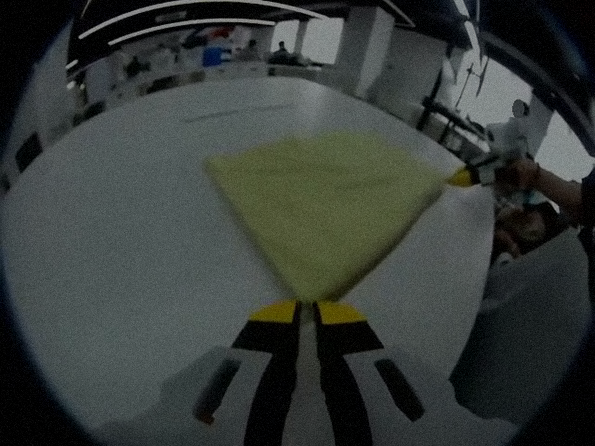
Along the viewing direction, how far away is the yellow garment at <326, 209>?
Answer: About 20.3 cm.
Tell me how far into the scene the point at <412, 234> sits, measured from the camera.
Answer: About 20.7 cm.
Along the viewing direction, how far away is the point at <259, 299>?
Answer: About 13.2 cm.
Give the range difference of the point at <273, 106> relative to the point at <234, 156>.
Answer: About 19.6 cm.
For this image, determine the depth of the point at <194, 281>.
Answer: About 12.8 cm.
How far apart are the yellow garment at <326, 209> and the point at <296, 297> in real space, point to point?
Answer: About 9.8 cm.
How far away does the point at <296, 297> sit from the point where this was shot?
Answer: About 13.7 cm.
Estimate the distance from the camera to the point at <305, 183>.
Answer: About 22.6 cm.
